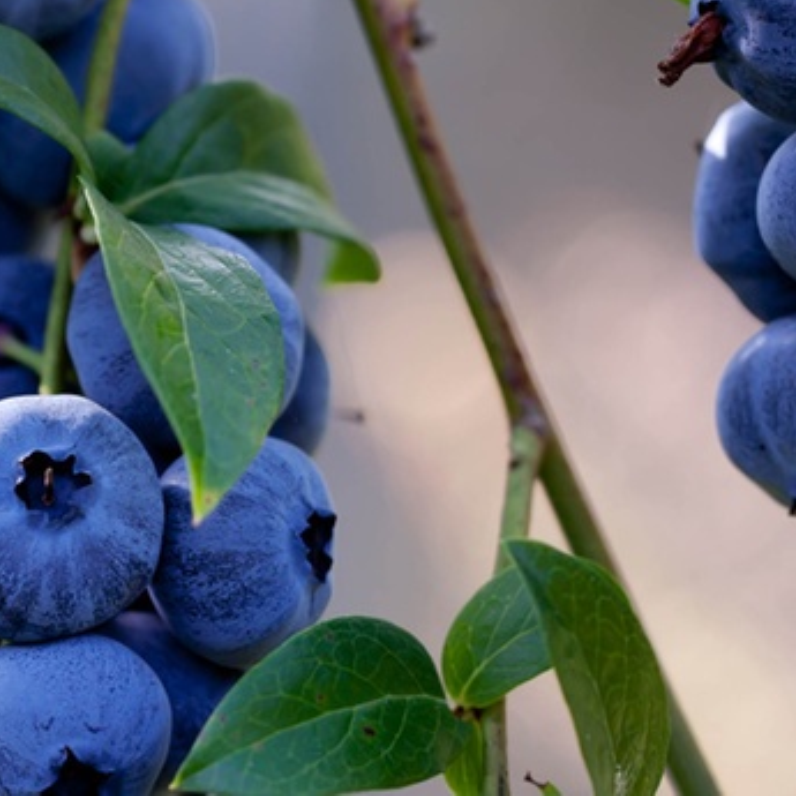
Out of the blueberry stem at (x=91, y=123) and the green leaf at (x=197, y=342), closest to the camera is the green leaf.
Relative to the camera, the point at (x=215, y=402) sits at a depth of seventeen centimetres.
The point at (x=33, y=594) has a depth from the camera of eighteen centimetres.
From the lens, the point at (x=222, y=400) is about seventeen centimetres away.
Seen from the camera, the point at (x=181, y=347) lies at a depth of seventeen centimetres.
